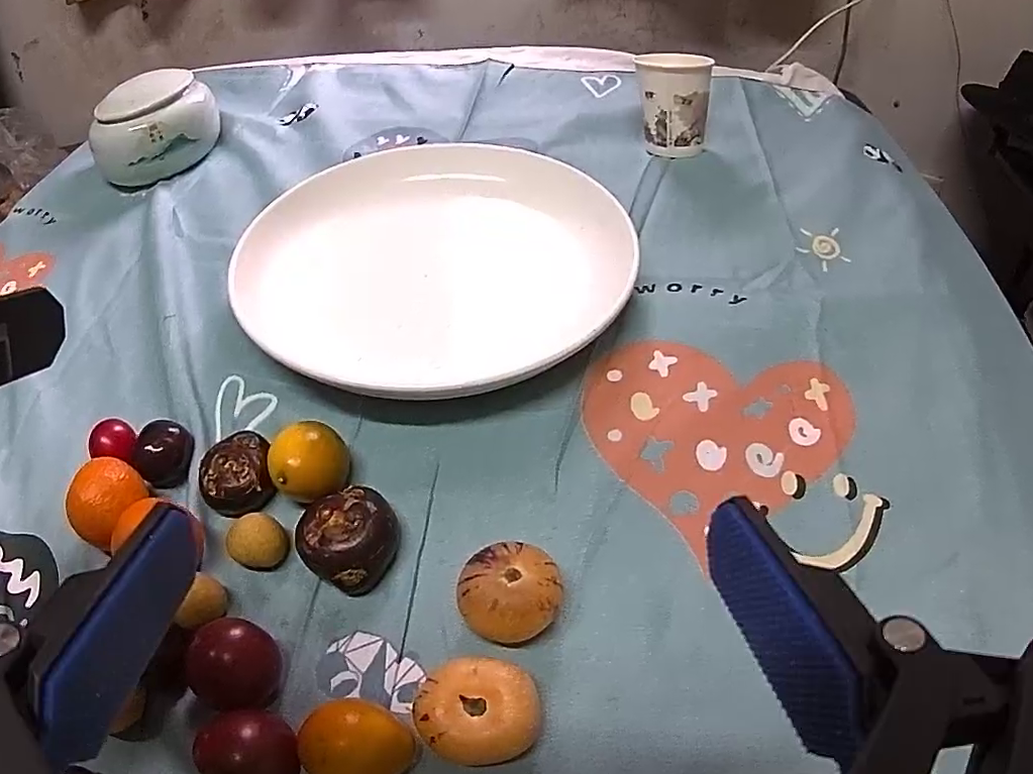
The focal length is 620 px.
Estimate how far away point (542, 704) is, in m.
0.21
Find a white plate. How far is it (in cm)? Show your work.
Pixel: (437, 268)
Edges: (229, 277), (637, 265)
Size in the image = √((637 - 229)² + (277 - 265)²) = 408 px
Actual size ≈ 24.6 cm
Distance = focal length · actual size / size in the image = 620 · 24.6 / 408 = 37.4 cm
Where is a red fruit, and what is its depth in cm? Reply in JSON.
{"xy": [246, 752], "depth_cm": 17.1}
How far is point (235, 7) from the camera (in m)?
1.12
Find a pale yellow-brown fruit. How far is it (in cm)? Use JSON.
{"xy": [257, 542], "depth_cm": 25.4}
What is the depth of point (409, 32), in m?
1.13
